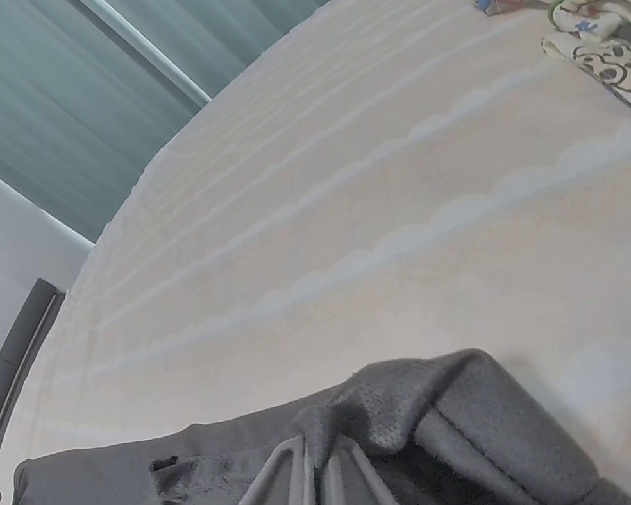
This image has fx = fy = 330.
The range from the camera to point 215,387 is 0.18m.
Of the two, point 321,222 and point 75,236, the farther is point 75,236.
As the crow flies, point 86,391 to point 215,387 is 0.27m.
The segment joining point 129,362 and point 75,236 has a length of 2.43m.
